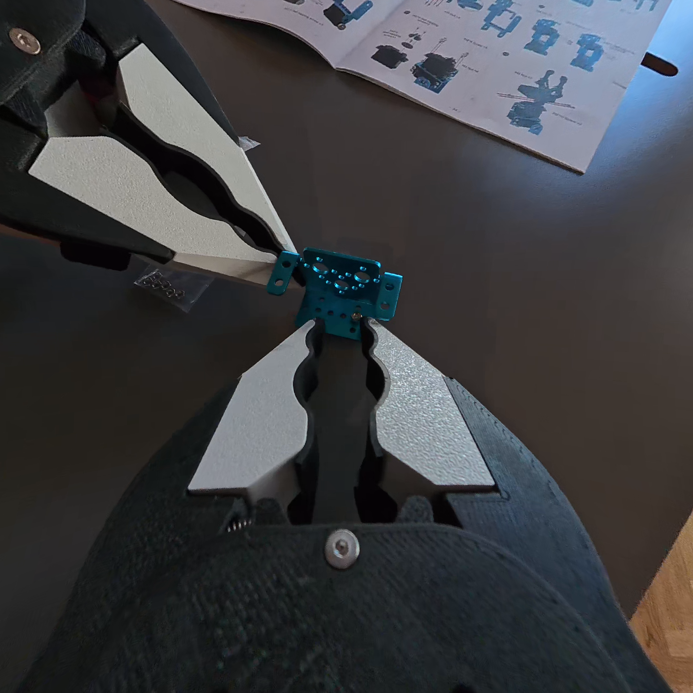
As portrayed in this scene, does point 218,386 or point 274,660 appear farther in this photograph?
point 218,386

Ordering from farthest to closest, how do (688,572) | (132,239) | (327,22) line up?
(688,572) > (327,22) > (132,239)

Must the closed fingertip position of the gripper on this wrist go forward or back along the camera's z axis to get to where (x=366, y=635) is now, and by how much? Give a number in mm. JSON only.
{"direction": "back", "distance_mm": 112}

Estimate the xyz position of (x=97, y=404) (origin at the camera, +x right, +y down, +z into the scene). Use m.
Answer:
(-0.129, 0.030, 0.150)

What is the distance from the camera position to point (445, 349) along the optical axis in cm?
16.2

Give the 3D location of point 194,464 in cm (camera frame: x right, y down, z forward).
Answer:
(-3.6, 2.8, 6.8)

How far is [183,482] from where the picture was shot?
65 millimetres

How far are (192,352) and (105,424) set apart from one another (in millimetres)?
53

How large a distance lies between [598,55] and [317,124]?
0.251 meters

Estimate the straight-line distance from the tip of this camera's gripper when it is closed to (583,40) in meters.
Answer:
0.343

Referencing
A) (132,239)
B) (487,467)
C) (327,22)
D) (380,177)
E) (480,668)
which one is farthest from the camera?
(327,22)

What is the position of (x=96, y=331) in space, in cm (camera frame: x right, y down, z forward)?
(-14.0, -0.8, 16.3)

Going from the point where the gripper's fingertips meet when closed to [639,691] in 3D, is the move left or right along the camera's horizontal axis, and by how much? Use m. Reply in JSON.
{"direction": "right", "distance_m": 0.041}

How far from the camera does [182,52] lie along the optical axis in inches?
4.31

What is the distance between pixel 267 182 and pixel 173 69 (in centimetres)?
9.4

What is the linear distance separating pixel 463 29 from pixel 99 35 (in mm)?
302

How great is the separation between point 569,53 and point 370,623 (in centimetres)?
40.0

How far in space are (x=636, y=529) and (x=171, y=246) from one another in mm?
234

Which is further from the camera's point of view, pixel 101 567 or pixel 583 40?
pixel 583 40

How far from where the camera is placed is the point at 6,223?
85 millimetres

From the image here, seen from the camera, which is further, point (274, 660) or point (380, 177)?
point (380, 177)

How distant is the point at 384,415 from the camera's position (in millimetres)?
82

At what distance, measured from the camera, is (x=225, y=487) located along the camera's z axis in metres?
0.064

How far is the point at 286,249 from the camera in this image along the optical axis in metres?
0.142

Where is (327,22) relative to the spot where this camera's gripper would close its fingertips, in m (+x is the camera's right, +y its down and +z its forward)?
(-0.015, -0.258, 0.091)

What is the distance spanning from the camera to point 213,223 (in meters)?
0.118

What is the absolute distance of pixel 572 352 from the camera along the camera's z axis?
162 millimetres
